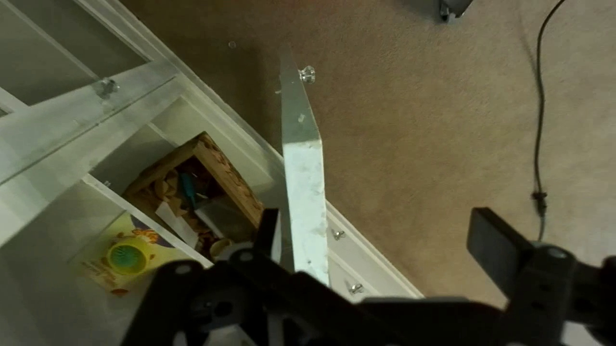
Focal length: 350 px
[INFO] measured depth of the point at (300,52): 110.5 centimetres.
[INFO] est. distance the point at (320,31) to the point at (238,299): 108.5 centimetres.
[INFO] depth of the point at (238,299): 11.5 centimetres.
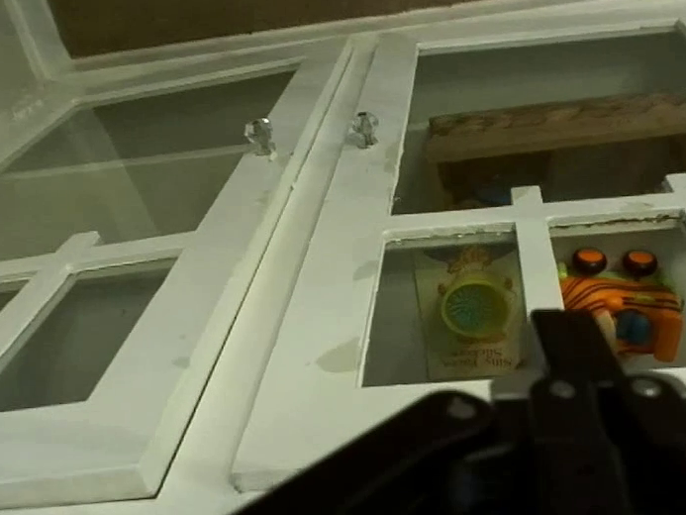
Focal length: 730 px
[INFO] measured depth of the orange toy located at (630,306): 55.5 centimetres.
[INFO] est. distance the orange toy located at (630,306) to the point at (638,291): 1.5 centimetres.
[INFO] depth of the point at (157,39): 128.6 centimetres.
